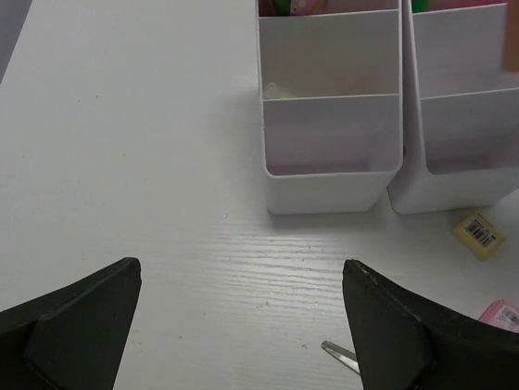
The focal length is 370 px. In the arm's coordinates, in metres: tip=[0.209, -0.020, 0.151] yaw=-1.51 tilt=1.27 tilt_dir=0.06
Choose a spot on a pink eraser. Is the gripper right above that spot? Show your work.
Pink eraser: at (503, 315)
Going straight down, the gripper lands at: (250, 317)
Error right in the picture ≈ 0.185 m
Error up in the picture ≈ -0.002 m
Picture right, in the arm's axes = (cos(yaw), sin(yaw)) = (cos(-1.51), sin(-1.51)) = (0.061, -0.998)
Picture up, in the arm's axes = (-sin(yaw), cos(yaw)) = (0.998, 0.061)
Move = error right · picture right + error up · picture up = 0.185 · (0.061, -0.998) + (-0.002) · (0.998, 0.061) = (0.009, -0.185) m
New position = tip + move = (0.209, -0.020) + (0.009, -0.185) = (0.218, -0.205) m
Length of the move = √(0.009² + (-0.185)²) = 0.185 m
Lined up (within 0.02 m)? 0.185 ≥ 0.02, so no
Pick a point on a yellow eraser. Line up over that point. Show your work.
Yellow eraser: at (483, 239)
Going straight down, the gripper lands at: (250, 317)
Error right in the picture ≈ 0.184 m
Error up in the picture ≈ 0.057 m
Picture right, in the arm's axes = (cos(yaw), sin(yaw)) = (cos(-1.51), sin(-1.51)) = (0.061, -0.998)
Picture up, in the arm's axes = (-sin(yaw), cos(yaw)) = (0.998, 0.061)
Move = error right · picture right + error up · picture up = 0.184 · (0.061, -0.998) + 0.057 · (0.998, 0.061) = (0.068, -0.180) m
New position = tip + move = (0.209, -0.020) + (0.068, -0.180) = (0.277, -0.200) m
Length of the move = √(0.068² + (-0.180)²) = 0.192 m
Lined up before moving (within 0.02 m)? 0.192 ≥ 0.02, so no
